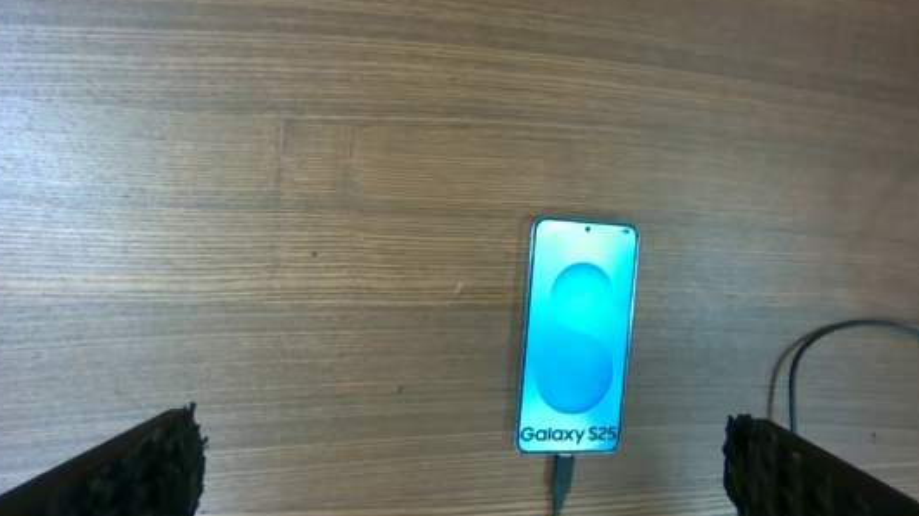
1. Longest side of the phone — how long?
14.5cm
